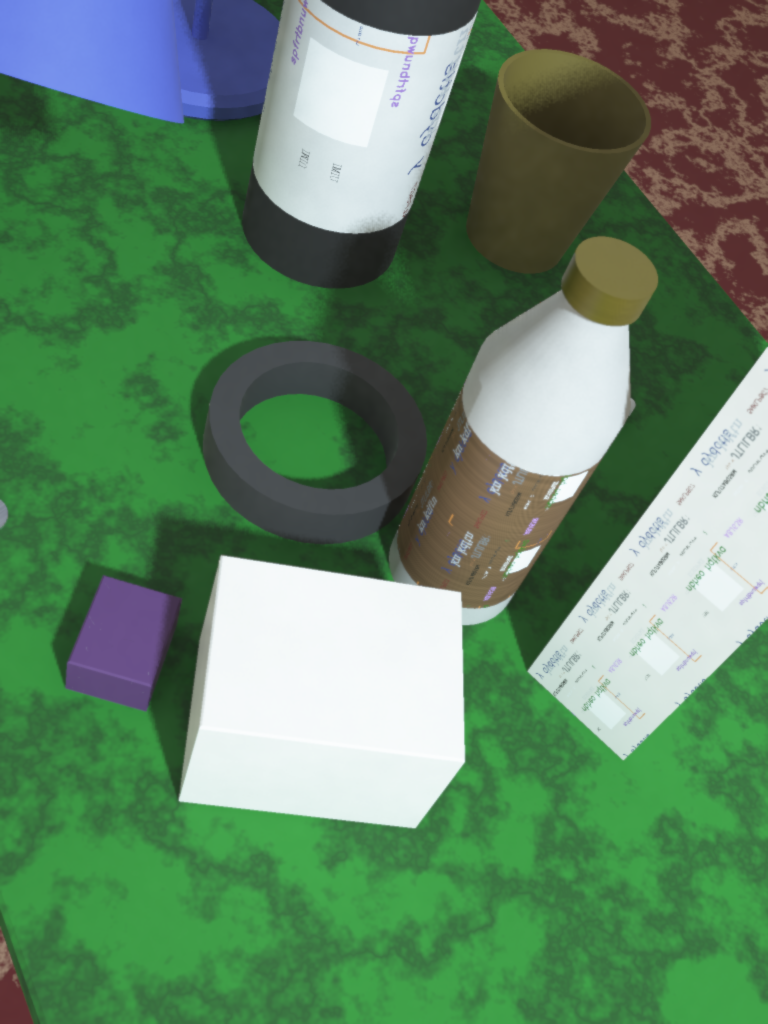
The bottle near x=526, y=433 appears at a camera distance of 42 cm.
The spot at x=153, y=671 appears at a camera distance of 45 cm.
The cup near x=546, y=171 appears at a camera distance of 61 cm.
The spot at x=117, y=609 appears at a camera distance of 47 cm.
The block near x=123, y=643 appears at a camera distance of 46 cm.
